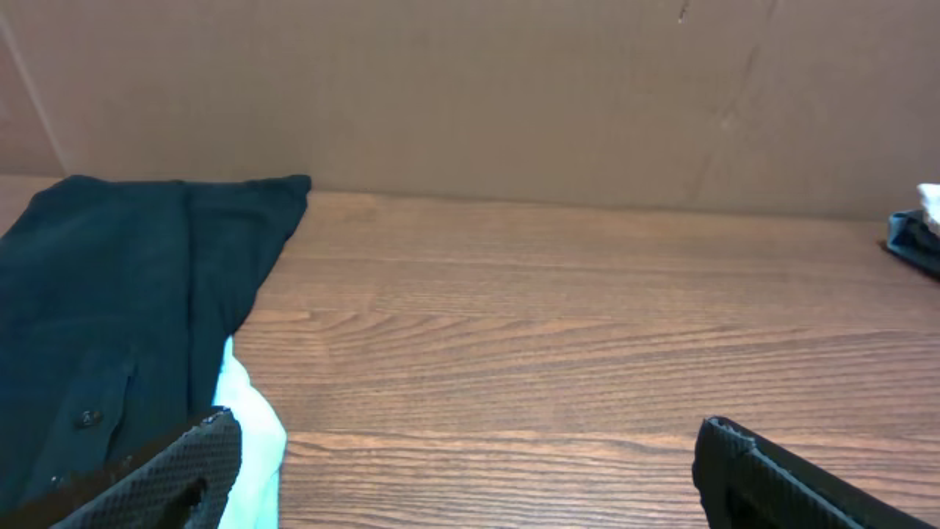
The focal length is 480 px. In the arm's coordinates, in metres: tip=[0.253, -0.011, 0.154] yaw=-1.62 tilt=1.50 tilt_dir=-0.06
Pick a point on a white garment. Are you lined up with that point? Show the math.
White garment: pixel (253, 494)
Spot straight below the gripper: below the picture
Error right in the picture ≈ -0.097 m
Error up in the picture ≈ 0.087 m
Picture right, in the arm's axes = (cos(yaw), sin(yaw)) = (cos(-1.62), sin(-1.62)) = (-0.049, -0.999)
Picture up, in the arm's axes = (-sin(yaw), cos(yaw)) = (0.999, -0.049)
Move = error right * picture right + error up * picture up = -0.097 * (-0.049, -0.999) + 0.087 * (0.999, -0.049) = (0.092, 0.093) m
Target = tip + move = (0.253, -0.011) + (0.092, 0.093) = (0.345, 0.082) m
Length of the move = sqrt(0.092^2 + 0.093^2) = 0.131 m
Lined up (within 0.02 m)? 0.131 >= 0.02, so no
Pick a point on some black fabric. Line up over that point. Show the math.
Black fabric: pixel (138, 259)
Spot straight below the gripper: below the picture
Error right in the picture ≈ -0.262 m
Error up in the picture ≈ 0.274 m
Picture right, in the arm's axes = (cos(yaw), sin(yaw)) = (cos(-1.62), sin(-1.62)) = (-0.049, -0.999)
Picture up, in the arm's axes = (-sin(yaw), cos(yaw)) = (0.999, -0.049)
Move = error right * picture right + error up * picture up = -0.262 * (-0.049, -0.999) + 0.274 * (0.999, -0.049) = (0.287, 0.248) m
Target = tip + move = (0.253, -0.011) + (0.287, 0.248) = (0.540, 0.237) m
Length of the move = sqrt(0.287^2 + 0.248^2) = 0.379 m
Lined up before the move (within 0.02 m)? 0.379 >= 0.02, so no
